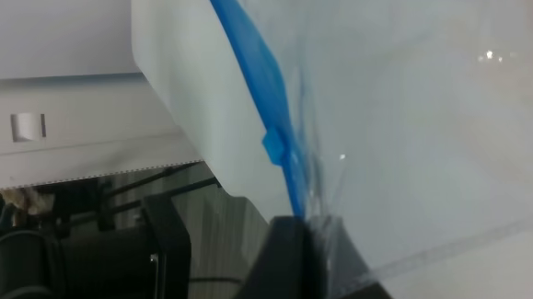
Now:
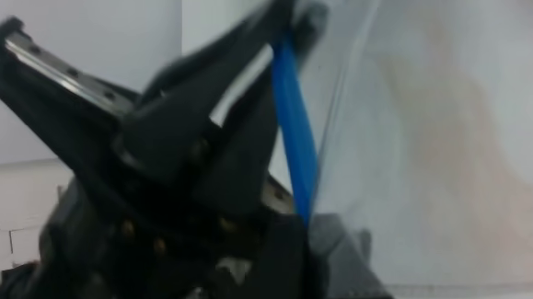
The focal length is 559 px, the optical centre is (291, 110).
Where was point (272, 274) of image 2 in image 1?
on the gripper
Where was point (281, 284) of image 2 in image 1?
on the gripper
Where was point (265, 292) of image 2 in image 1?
on the gripper
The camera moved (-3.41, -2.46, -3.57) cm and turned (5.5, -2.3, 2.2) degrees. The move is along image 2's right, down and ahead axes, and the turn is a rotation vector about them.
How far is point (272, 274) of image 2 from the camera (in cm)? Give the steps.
In image 1: it moves with the camera, so can't triangulate
Estimated depth ≈ 9.1 cm
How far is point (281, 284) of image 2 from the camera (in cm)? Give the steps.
In image 1: it moves with the camera, so can't triangulate
Estimated depth ≈ 8.9 cm
